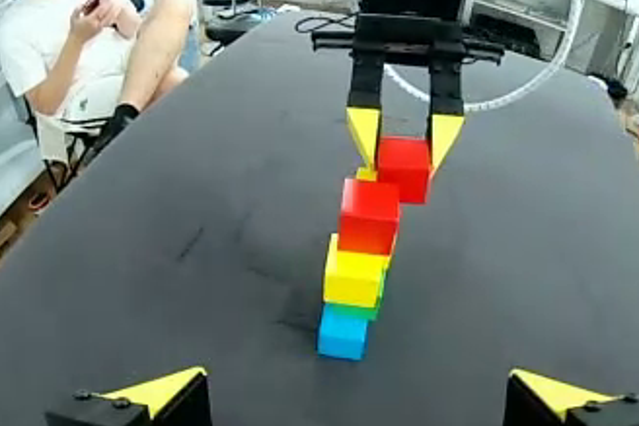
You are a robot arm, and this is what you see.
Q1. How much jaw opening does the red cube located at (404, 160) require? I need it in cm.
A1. That'd be about 3.0 cm.

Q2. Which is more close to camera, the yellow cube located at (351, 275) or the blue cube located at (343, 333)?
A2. The yellow cube is closer.

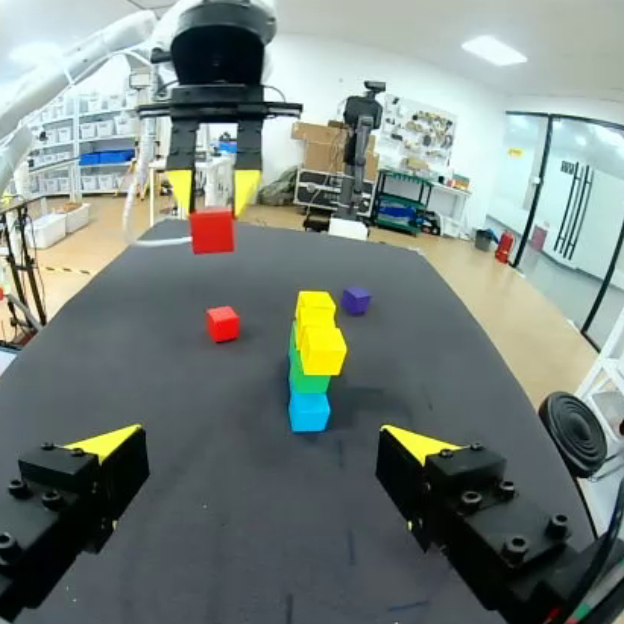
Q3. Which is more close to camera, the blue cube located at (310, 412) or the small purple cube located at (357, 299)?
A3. The blue cube is closer.

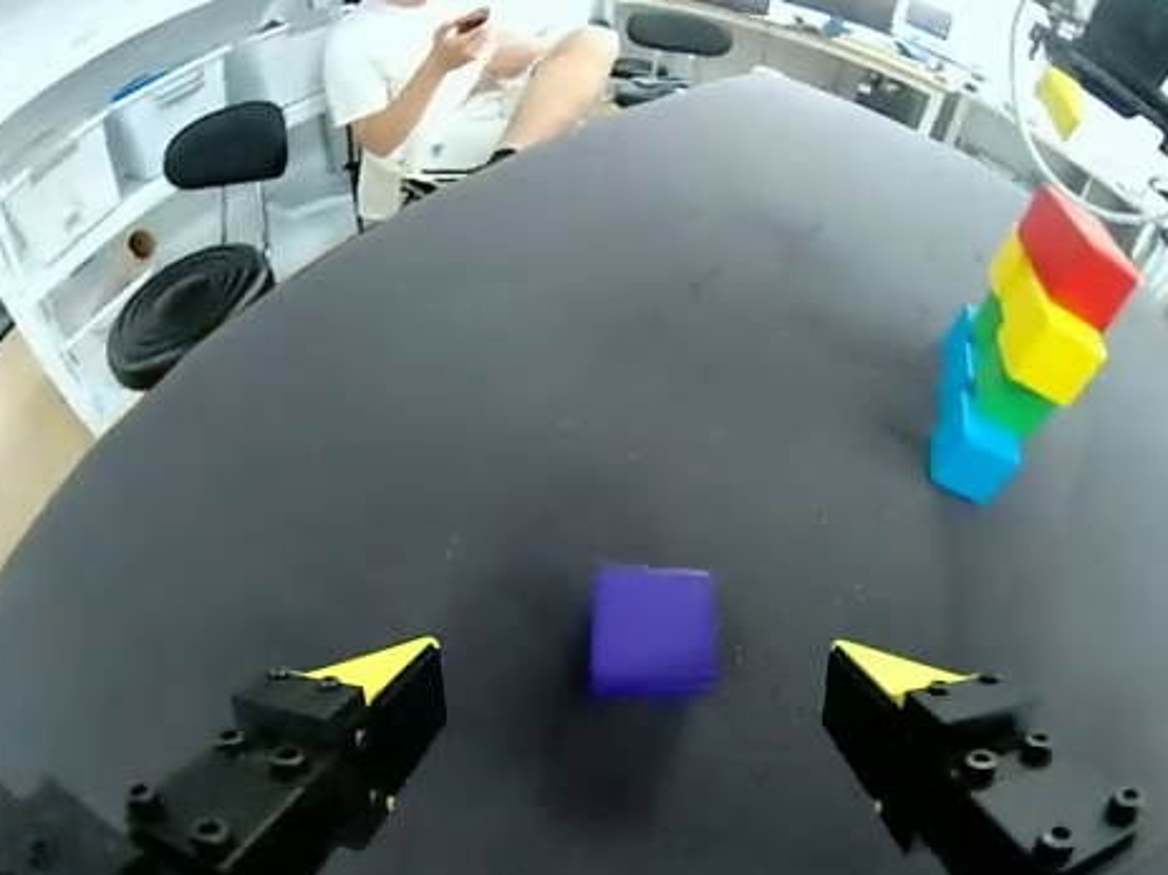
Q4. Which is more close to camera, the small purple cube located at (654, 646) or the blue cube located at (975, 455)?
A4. The small purple cube is closer.

